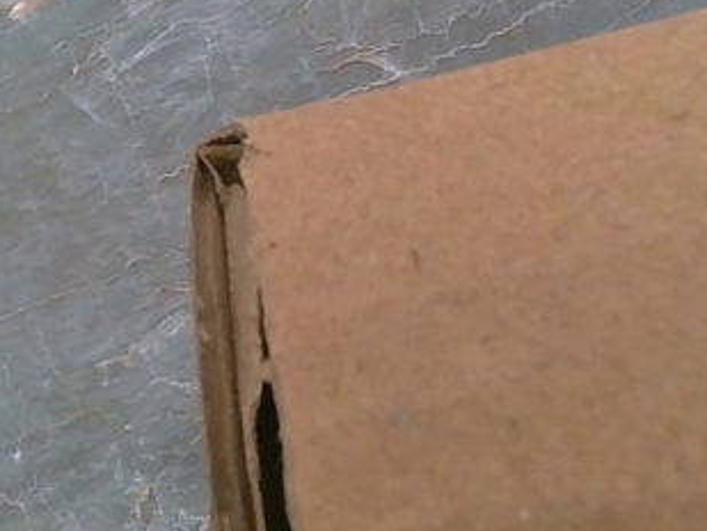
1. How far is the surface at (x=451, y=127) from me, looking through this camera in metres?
0.070 m
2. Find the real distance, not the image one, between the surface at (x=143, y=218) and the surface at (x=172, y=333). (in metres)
0.034 m
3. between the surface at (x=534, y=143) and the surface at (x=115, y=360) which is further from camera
The surface at (x=115, y=360)
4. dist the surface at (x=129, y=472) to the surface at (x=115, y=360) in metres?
0.028 m
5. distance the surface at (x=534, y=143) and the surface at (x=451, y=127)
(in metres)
0.006 m
